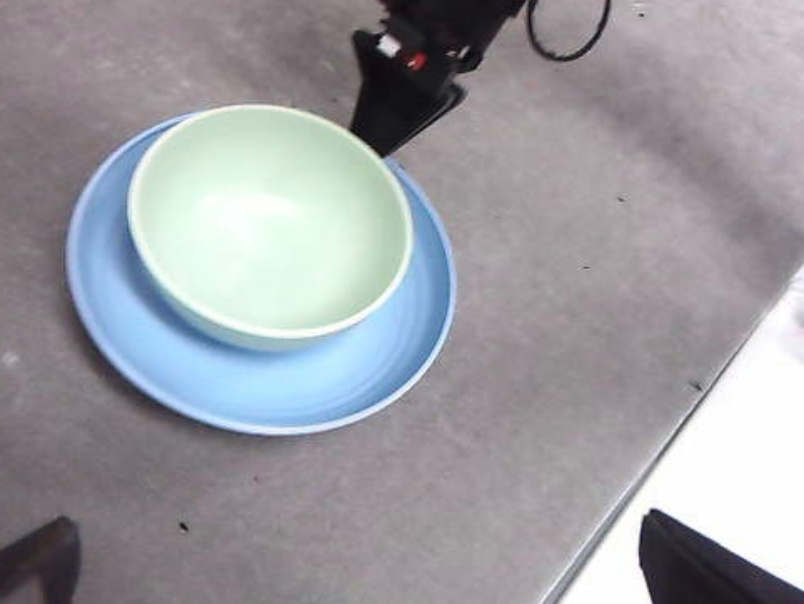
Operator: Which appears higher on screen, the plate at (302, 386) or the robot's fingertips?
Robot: The plate at (302, 386)
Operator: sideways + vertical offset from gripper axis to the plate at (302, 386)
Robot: Left: 0.034m / down: 0.090m
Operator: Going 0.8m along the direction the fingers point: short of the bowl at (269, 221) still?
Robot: No
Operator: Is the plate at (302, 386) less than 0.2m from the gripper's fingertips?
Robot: No
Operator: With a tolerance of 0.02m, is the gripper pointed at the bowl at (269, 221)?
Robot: No
